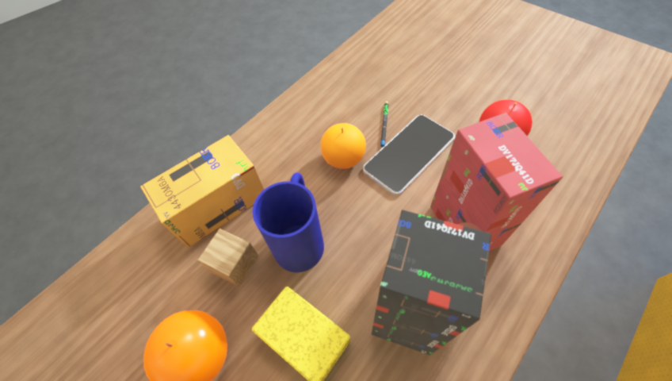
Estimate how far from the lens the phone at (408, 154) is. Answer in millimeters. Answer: 548
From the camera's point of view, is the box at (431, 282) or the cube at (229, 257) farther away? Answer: cube
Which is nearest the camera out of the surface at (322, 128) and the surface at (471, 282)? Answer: surface at (471, 282)
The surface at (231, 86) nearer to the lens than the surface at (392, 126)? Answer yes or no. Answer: no
